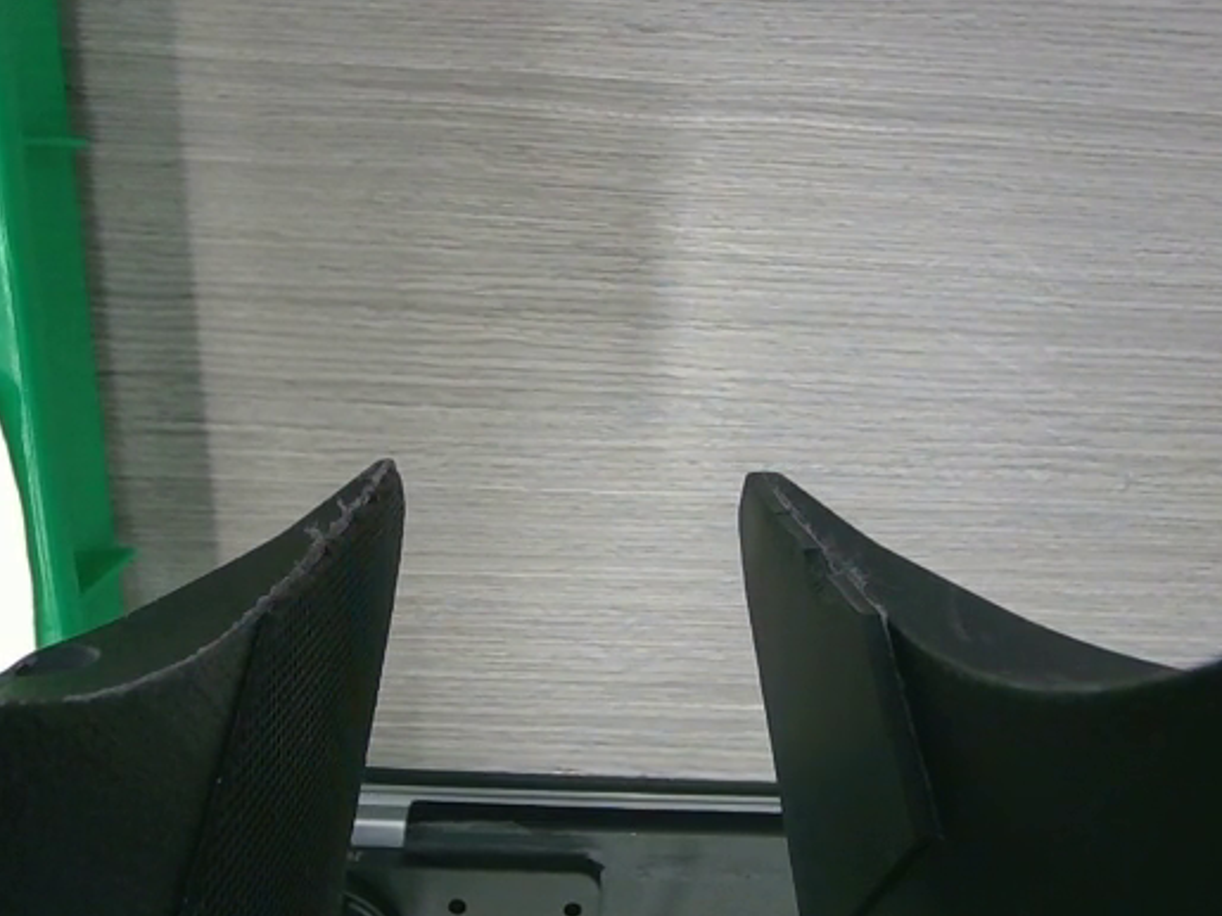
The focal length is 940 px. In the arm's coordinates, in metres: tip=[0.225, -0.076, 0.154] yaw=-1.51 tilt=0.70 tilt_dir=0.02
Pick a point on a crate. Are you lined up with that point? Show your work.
Crate: pixel (8, 271)
Spot straight below the gripper: (569, 351)
Gap right in the image ≈ -0.132 m
Gap up in the image ≈ 0.029 m
Image right, in the arm's axes = (cos(yaw), sin(yaw)) = (cos(-1.51), sin(-1.51)) = (0.061, -0.998)
Image up, in the arm's axes = (-sin(yaw), cos(yaw)) = (0.998, 0.061)
Move = gap right * image right + gap up * image up = -0.132 * (0.061, -0.998) + 0.029 * (0.998, 0.061) = (0.021, 0.134) m
New position = tip + move = (0.225, -0.076) + (0.021, 0.134) = (0.246, 0.058) m
Length of the move = sqrt(0.021^2 + 0.134^2) = 0.136 m
Lined up (within 0.02 m)? 0.136 >= 0.02, so no
